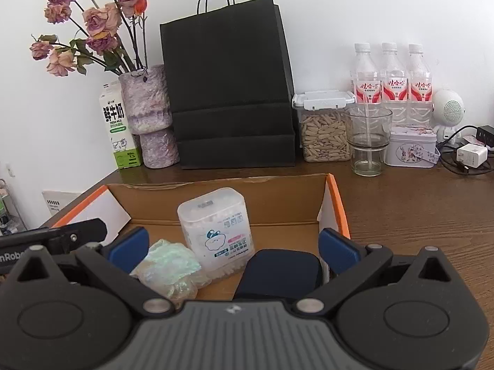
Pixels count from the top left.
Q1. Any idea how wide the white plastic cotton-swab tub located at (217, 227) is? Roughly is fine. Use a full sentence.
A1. The breadth of the white plastic cotton-swab tub located at (217, 227) is about 6 cm.

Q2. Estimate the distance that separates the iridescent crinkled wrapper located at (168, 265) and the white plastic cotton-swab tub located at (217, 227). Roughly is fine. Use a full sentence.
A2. Measured point to point, the iridescent crinkled wrapper located at (168, 265) and the white plastic cotton-swab tub located at (217, 227) are 6 cm apart.

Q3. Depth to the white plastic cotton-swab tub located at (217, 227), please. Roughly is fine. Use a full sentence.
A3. In this image, the depth of the white plastic cotton-swab tub located at (217, 227) is roughly 23 cm.

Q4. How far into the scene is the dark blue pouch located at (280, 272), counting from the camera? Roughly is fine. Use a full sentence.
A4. Seen from the camera, the dark blue pouch located at (280, 272) lies at a depth of 21 cm.

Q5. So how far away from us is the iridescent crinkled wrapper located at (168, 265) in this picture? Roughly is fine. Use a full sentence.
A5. In camera coordinates, the iridescent crinkled wrapper located at (168, 265) has a depth of 21 cm.

